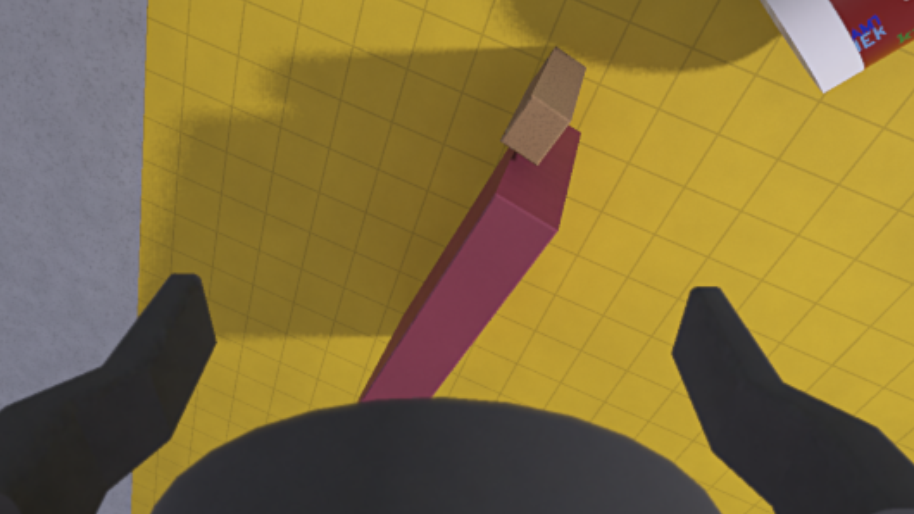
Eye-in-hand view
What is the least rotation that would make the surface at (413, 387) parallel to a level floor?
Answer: 0 deg
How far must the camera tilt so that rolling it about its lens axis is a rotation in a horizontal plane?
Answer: 35 deg
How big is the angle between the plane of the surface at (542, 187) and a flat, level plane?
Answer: 90 deg
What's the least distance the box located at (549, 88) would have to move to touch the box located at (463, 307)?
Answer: 0.6 cm
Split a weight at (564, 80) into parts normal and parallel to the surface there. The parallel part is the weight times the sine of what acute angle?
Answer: 90 deg
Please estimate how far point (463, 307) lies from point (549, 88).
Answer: 9.7 cm
